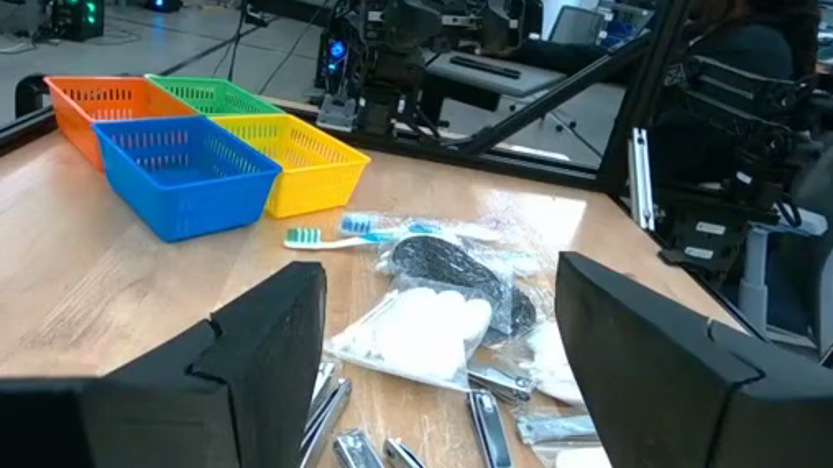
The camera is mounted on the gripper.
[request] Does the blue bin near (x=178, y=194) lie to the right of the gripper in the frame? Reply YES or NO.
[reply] NO
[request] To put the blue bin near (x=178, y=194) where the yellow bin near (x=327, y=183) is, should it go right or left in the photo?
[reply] right
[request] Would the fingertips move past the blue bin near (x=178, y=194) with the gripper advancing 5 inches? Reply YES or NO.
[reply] NO
